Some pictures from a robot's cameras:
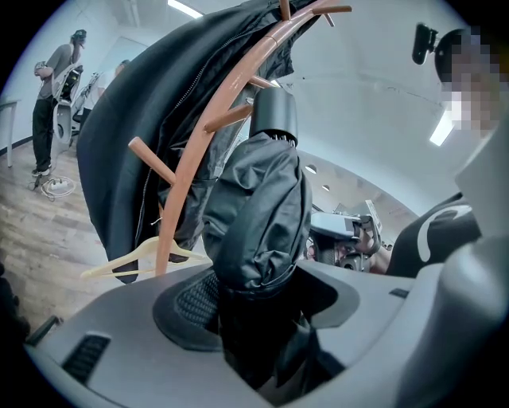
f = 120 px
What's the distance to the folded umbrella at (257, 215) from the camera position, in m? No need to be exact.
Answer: 0.08 m
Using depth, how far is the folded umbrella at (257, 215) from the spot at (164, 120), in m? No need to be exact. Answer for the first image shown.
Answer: 0.22 m
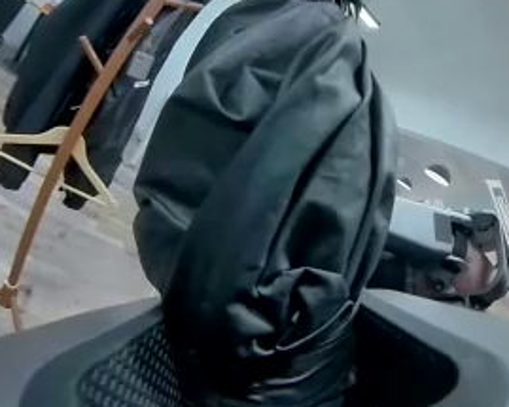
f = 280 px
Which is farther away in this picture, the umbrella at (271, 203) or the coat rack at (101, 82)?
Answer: The coat rack
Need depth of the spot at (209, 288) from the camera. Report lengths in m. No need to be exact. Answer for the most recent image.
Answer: 0.09 m
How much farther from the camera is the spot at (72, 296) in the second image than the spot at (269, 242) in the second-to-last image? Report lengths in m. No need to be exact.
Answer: 1.10 m
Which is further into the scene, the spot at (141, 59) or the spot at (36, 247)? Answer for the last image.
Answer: The spot at (36, 247)
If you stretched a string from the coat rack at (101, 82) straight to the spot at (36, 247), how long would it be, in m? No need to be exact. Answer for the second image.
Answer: 1.08 m
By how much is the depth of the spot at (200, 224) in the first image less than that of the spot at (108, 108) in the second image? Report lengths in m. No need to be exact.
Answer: 0.33 m
